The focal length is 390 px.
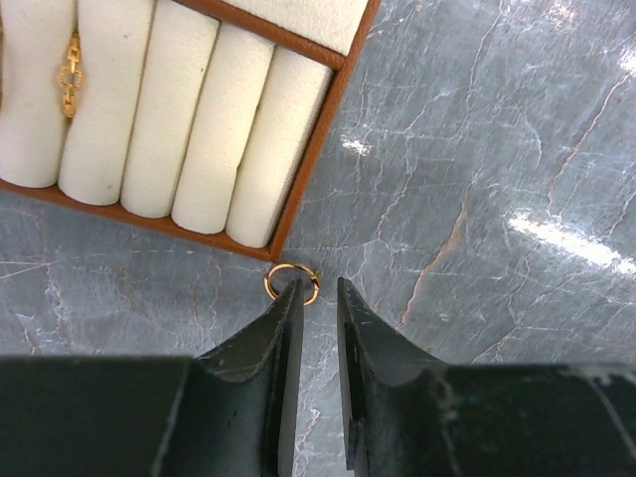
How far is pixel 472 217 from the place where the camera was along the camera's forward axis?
14.9 cm

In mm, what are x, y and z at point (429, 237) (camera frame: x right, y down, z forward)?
(41, -1, 151)

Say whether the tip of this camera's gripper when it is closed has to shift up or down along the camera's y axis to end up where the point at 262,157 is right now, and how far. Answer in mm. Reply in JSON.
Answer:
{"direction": "up", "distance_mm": 41}

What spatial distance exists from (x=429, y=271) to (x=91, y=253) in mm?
129

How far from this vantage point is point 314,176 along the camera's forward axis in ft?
0.441

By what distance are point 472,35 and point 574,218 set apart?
0.278 ft

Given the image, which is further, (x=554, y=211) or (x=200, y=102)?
(x=554, y=211)

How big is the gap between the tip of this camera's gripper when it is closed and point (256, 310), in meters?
0.030

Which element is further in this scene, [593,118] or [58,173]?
[593,118]

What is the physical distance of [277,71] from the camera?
9.8cm

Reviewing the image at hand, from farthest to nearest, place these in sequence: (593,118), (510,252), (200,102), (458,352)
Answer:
(458,352) > (510,252) > (593,118) > (200,102)

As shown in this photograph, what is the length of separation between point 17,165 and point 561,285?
20.2 cm

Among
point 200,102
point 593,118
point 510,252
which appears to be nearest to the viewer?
point 200,102

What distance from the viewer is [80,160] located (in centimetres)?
10.2

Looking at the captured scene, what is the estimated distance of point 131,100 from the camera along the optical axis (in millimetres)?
97

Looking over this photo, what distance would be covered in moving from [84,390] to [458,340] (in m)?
0.173

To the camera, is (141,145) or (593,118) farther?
(593,118)

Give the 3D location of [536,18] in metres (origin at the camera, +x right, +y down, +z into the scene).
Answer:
(0.064, -0.067, 0.117)

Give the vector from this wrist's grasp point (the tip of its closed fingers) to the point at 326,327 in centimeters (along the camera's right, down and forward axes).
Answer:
(0.3, 1.9, 1.9)

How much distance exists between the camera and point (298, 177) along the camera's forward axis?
11.1 centimetres

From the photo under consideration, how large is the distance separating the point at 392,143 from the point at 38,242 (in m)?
0.128

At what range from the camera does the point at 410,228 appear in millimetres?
148

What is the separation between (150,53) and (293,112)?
0.121ft

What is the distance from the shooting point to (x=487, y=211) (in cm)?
14.8

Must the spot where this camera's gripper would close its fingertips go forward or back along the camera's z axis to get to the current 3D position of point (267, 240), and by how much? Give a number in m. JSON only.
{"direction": "back", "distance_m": 0.027}

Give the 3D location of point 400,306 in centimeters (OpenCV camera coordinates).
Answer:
(3.3, 2.8, 16.7)

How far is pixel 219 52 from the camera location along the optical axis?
9.5 centimetres
